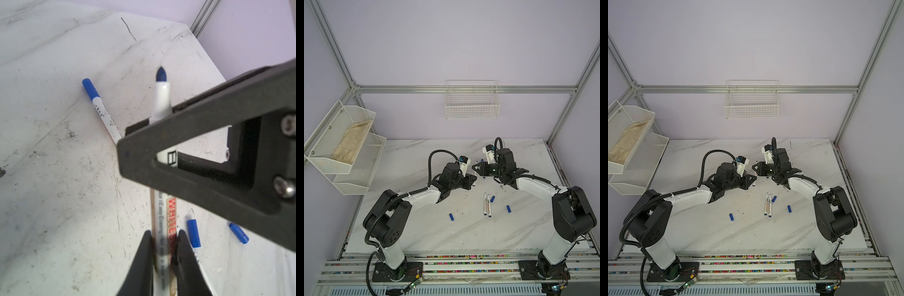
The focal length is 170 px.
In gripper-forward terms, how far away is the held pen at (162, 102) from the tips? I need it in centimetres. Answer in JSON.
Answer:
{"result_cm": 0.9}
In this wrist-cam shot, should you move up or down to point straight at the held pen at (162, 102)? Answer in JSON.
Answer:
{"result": "up"}
